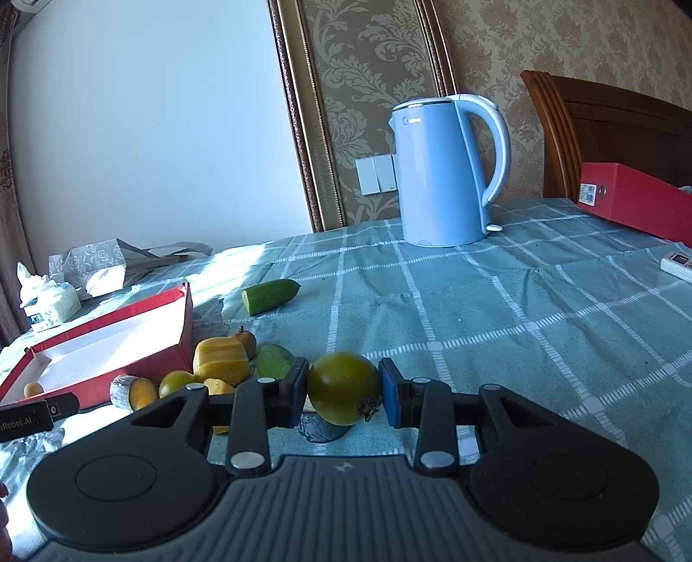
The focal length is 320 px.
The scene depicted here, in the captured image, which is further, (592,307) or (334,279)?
(334,279)

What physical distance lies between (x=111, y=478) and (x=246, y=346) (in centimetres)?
24.9

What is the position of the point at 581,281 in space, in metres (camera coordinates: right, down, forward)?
(0.270, -0.008, 0.296)

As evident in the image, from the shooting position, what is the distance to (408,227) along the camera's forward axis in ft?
1.731

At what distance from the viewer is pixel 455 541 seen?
3.6 cm

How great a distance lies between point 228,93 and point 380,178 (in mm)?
477

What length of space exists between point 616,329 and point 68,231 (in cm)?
146.5

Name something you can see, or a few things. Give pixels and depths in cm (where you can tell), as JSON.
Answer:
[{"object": "half cucumber", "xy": [270, 295], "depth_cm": 37.9}, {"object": "remote", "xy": [677, 262]}, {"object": "green tomato", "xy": [344, 387], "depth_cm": 12.1}, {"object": "blue kettle", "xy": [441, 173], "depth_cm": 45.2}, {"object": "red box", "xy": [636, 203]}]

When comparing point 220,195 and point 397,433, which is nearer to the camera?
point 397,433

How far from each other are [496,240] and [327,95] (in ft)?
1.710

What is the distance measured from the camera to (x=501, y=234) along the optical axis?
0.495 metres

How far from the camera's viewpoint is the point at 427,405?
0.081 m

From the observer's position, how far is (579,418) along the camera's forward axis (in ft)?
0.492

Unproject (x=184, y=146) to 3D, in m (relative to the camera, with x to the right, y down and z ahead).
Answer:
(-0.454, -0.402, 0.779)

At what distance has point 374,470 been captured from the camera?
54 mm

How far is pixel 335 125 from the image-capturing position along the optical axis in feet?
2.319

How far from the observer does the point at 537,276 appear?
12.55 inches

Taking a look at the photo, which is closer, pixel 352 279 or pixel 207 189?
pixel 352 279
